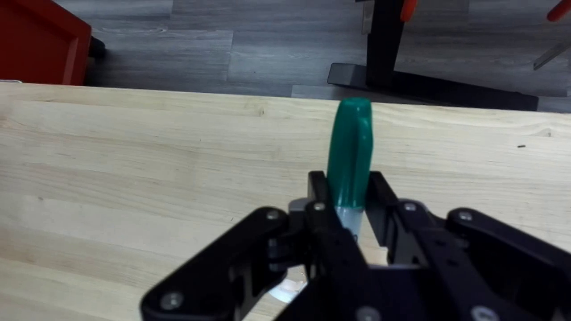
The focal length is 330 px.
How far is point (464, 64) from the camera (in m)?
1.18
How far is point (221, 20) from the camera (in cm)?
138.5
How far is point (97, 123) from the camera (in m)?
0.42
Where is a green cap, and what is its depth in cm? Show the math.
Location: (351, 135)
Edges: (344, 207), (357, 97)
Size in the image = sqrt((357 - 344)^2 + (207 - 97)^2) = 111 px
True size: about 5.2 cm
Depth = focal length * true size / size in the image = 330 * 5.2 / 111 = 15.5 cm
